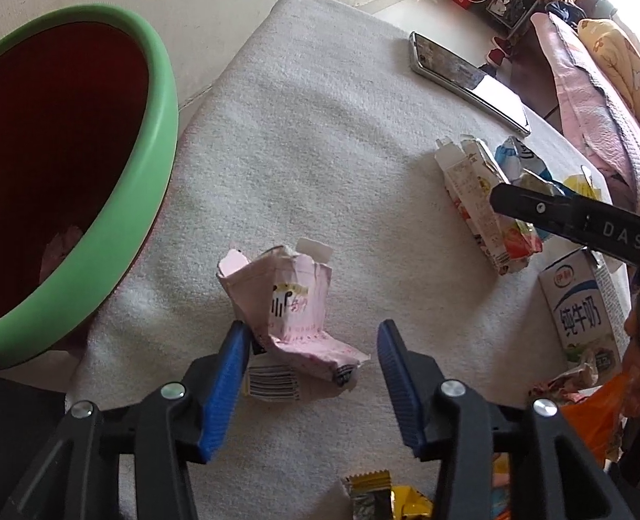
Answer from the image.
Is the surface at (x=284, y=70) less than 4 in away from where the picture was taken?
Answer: no
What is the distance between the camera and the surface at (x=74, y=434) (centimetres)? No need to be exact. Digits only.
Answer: 5
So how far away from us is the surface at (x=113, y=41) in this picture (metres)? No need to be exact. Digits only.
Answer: 0.15
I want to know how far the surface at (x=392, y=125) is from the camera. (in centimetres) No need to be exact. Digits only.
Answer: 22
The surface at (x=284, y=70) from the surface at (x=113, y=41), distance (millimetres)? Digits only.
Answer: 128
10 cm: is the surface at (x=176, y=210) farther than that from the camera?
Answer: yes
